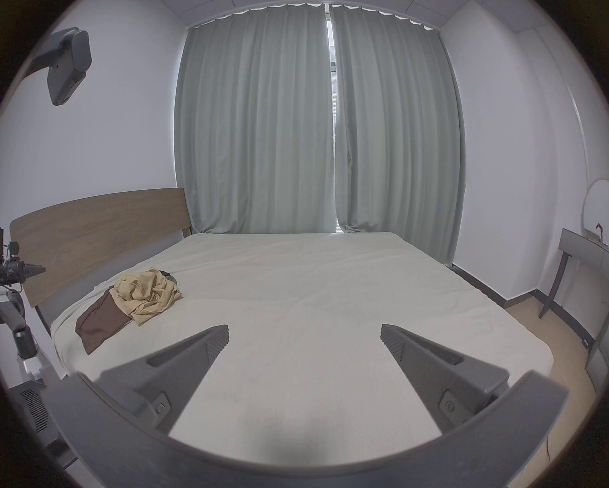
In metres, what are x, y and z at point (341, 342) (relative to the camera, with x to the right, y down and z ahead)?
(0.096, 0.251, 0.381)

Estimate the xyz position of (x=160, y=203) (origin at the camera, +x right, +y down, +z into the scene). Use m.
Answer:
(-1.189, -0.338, 1.065)

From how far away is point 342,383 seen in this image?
274mm

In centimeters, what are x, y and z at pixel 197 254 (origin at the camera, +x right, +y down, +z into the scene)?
(-70.2, 6.6, 96.1)

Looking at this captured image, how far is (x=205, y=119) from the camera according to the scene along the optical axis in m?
1.142

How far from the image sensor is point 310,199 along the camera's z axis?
1.408 m

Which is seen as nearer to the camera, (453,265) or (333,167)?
(333,167)

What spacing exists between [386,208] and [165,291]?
1.652 metres

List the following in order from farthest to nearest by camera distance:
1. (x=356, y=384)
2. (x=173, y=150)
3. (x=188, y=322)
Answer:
1. (x=173, y=150)
2. (x=188, y=322)
3. (x=356, y=384)

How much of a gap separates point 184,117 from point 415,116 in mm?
2126

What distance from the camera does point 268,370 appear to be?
1.016 ft

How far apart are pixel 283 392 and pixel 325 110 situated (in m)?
1.666

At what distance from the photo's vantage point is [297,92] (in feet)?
3.568

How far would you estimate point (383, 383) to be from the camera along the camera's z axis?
0.848 ft

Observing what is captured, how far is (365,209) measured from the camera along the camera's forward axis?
1376 millimetres

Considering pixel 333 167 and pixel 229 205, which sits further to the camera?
pixel 229 205

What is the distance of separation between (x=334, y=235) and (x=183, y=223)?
4.652ft

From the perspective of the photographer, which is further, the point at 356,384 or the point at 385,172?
the point at 385,172

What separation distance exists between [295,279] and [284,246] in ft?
1.476

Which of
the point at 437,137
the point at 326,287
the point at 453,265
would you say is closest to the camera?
the point at 326,287

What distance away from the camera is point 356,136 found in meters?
1.166

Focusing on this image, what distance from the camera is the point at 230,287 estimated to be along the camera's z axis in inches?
24.94

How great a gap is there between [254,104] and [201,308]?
1.546 metres
